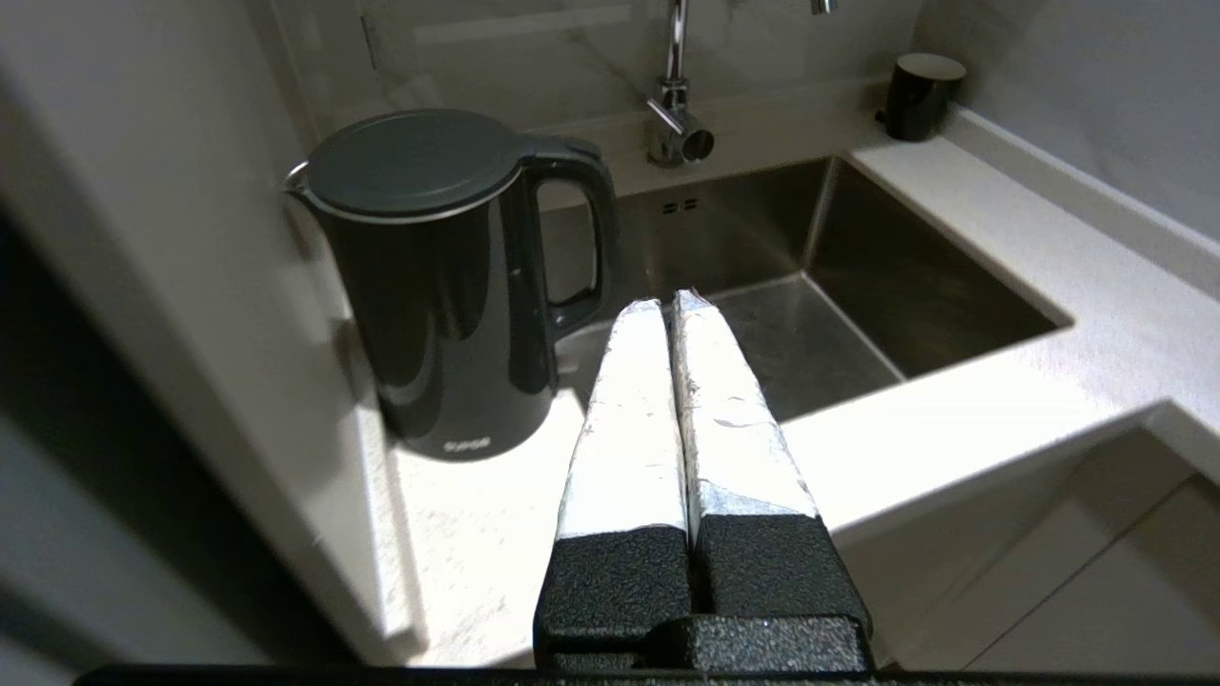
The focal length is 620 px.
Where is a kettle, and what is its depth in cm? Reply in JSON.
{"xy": [439, 287], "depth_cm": 38.0}
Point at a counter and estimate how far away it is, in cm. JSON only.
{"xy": [1000, 380], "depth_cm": 56.9}
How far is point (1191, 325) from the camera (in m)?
0.623
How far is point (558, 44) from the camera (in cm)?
74.9
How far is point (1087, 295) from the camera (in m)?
0.657
